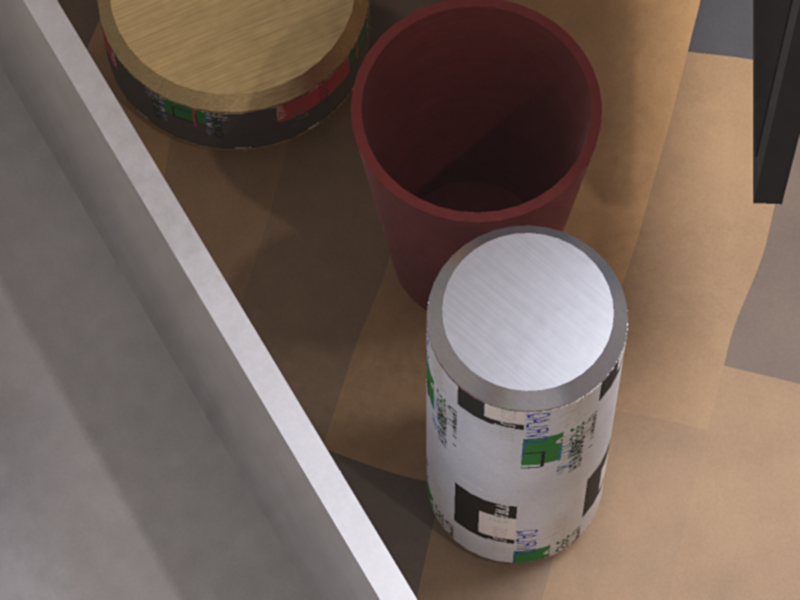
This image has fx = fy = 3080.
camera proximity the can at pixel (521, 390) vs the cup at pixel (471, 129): The can.
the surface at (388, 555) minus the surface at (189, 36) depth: -156mm.
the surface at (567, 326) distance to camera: 806mm.
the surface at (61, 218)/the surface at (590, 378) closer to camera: The surface at (590, 378).
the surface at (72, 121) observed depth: 890mm.
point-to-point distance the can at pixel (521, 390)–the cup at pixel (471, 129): 161mm.
